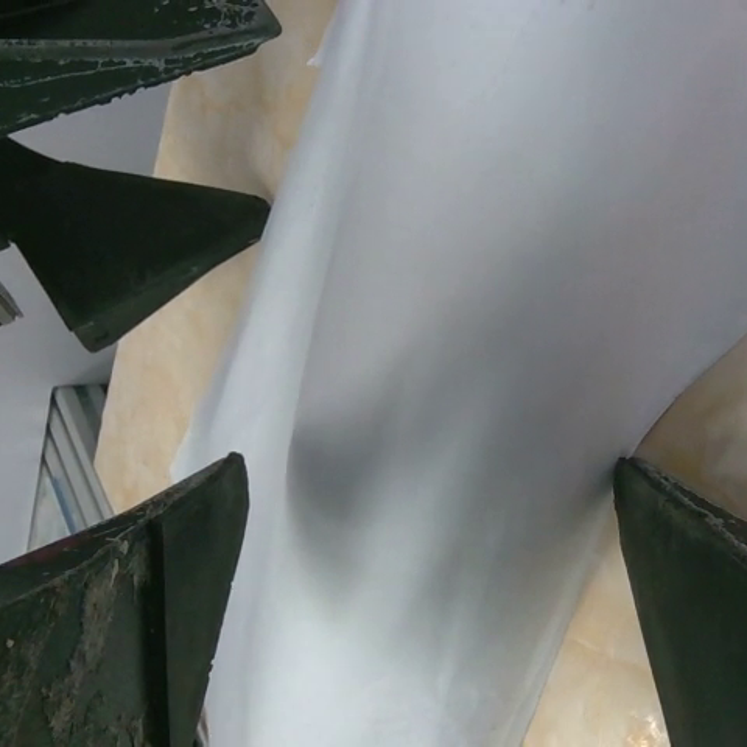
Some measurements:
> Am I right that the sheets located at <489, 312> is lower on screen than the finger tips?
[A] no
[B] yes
[A] no
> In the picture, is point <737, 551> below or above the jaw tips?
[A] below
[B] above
[A] below
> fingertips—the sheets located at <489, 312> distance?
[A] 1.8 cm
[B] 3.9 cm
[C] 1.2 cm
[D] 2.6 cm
[B] 3.9 cm
